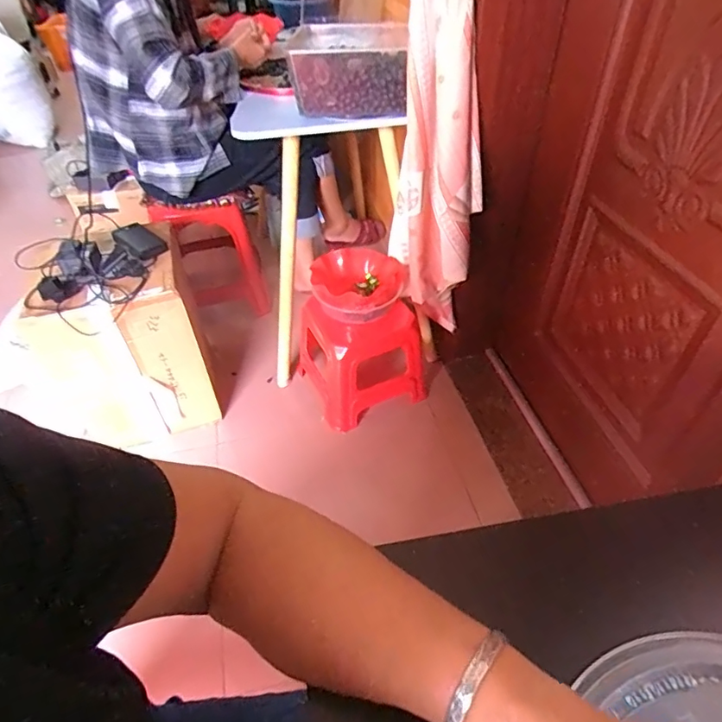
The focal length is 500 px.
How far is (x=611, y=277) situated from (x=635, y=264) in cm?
6.8

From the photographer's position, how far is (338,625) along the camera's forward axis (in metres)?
0.275

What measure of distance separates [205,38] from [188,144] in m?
0.433

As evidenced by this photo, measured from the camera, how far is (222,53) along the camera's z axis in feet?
4.271

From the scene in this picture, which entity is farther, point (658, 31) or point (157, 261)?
point (157, 261)

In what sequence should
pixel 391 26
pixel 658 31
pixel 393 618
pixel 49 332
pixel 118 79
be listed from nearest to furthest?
pixel 393 618 < pixel 658 31 < pixel 49 332 < pixel 118 79 < pixel 391 26

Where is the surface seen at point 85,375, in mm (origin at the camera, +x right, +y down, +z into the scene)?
(-663, 34, 1209)

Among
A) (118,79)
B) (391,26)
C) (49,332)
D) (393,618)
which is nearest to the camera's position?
(393,618)

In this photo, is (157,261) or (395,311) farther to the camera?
(395,311)

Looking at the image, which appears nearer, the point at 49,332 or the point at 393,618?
the point at 393,618

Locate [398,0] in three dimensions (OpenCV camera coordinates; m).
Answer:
(0.121, -1.164, 1.625)

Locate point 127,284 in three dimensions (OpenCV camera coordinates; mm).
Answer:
(-536, -175, 1155)

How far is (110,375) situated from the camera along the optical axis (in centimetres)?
122.7

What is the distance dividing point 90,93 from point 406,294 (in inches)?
37.60

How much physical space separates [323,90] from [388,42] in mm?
637

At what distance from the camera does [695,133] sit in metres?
0.756

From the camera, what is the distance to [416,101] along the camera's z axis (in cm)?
108.4

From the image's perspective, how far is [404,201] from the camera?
1267 millimetres

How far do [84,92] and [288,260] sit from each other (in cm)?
66.7

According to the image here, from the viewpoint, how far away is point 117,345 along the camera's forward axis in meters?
1.169

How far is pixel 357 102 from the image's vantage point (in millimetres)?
1115

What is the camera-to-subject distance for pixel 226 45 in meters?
1.287

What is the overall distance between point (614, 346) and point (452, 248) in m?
0.411
